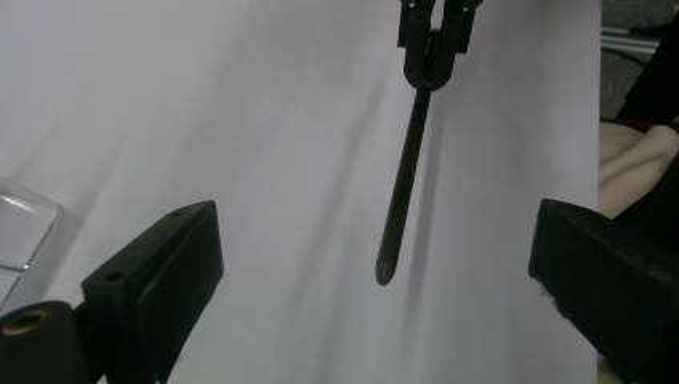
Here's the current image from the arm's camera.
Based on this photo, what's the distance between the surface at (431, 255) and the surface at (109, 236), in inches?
7.5 in.

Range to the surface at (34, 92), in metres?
0.260 m.

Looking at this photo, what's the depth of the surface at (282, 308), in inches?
7.4 in.

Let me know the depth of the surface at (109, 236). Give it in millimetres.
209 mm.

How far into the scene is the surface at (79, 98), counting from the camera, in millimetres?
256 mm.

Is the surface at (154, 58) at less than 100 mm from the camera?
Nope.

